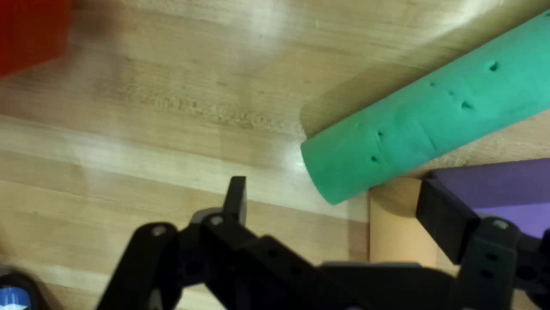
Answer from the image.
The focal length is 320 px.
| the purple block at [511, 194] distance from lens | 15.3 cm. |
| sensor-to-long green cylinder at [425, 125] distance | 13.5 cm. |
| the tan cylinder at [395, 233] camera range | 17.7 cm. |
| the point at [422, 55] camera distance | 15.6 cm. |
